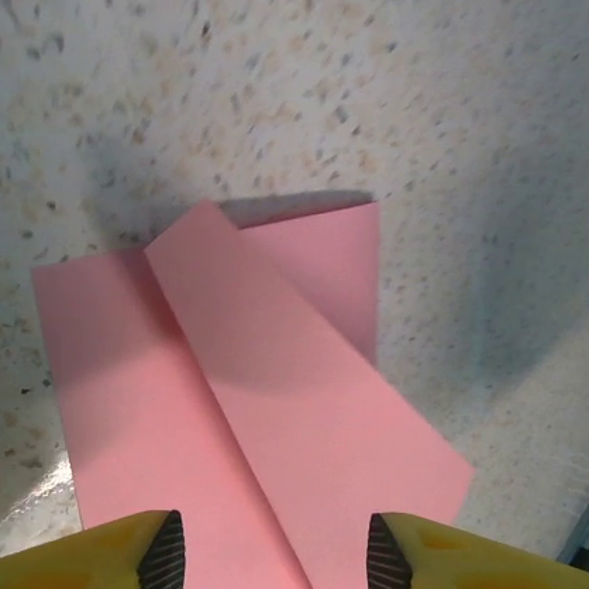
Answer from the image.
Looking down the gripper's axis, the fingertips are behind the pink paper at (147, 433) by 2.4 cm.
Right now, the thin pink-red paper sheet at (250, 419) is 3.4 cm from the gripper tips.
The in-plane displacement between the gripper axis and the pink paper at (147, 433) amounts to 2.7 cm to the left and 0.4 cm up.
